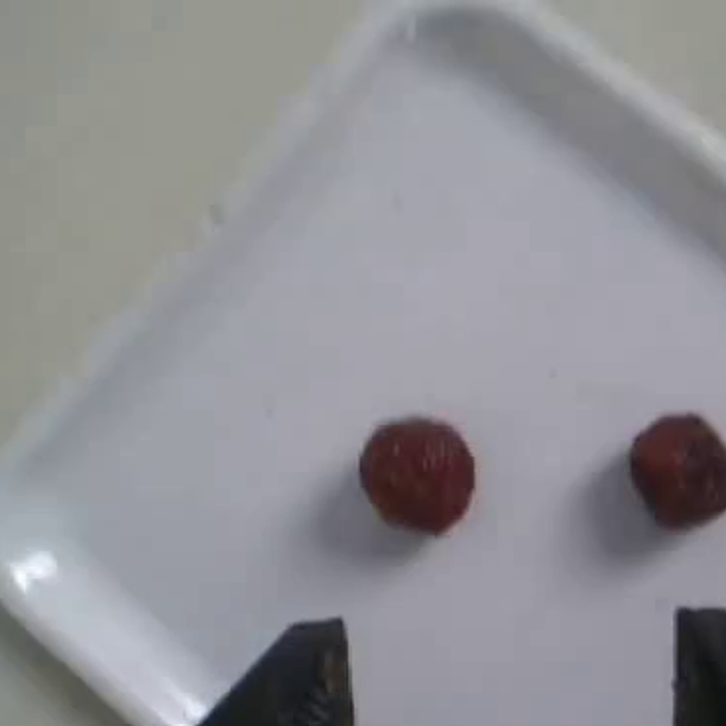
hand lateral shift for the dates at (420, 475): 18 millimeters left
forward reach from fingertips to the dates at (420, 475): 92 millimeters
